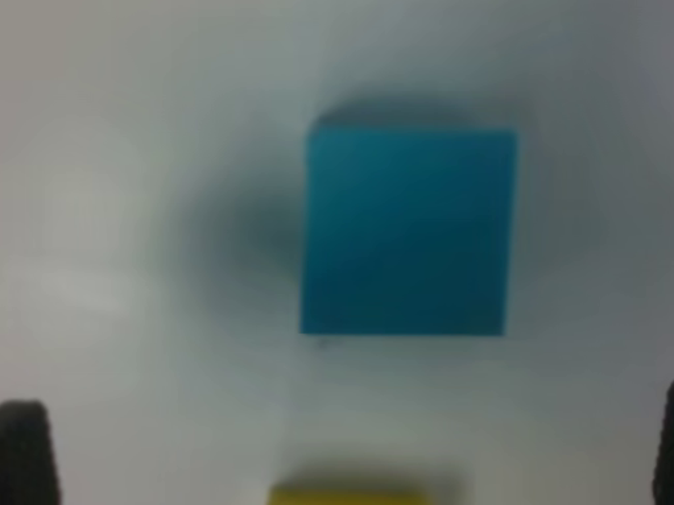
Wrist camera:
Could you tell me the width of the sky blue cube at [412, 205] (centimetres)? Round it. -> 4 centimetres.
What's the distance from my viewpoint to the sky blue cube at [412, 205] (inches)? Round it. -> 6 inches.
